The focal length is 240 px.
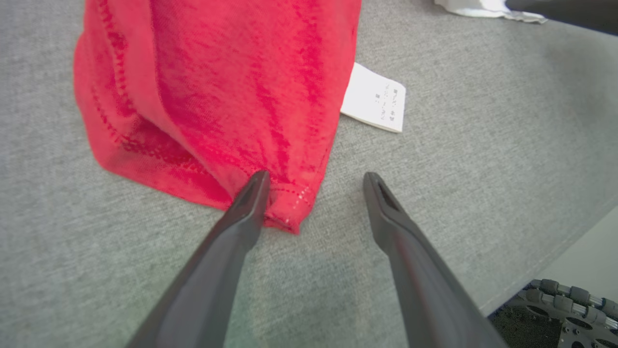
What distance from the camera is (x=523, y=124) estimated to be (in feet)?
0.439

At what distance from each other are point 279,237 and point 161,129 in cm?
6.1

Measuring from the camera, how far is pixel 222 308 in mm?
63

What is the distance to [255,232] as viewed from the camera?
83 millimetres

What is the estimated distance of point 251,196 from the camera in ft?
0.277

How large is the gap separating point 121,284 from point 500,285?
0.165 m

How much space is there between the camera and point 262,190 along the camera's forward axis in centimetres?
8.9

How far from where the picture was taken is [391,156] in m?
0.111

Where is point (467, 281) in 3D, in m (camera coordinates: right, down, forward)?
(0.075, 0.055, 0.108)

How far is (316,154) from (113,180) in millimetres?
79

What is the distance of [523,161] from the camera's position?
0.128 meters

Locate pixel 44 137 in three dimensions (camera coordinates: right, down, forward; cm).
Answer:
(-10.2, -1.1, 8.5)

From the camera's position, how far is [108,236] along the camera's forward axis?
8.1 centimetres

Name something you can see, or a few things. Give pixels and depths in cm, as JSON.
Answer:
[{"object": "stitched red hem", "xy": [217, 97], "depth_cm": 9.8}]

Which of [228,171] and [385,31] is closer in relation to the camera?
[228,171]

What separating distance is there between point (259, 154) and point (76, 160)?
6.9 cm

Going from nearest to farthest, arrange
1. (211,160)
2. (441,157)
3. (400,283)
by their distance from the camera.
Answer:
1. (400,283)
2. (211,160)
3. (441,157)

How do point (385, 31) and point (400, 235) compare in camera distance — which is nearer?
point (400, 235)
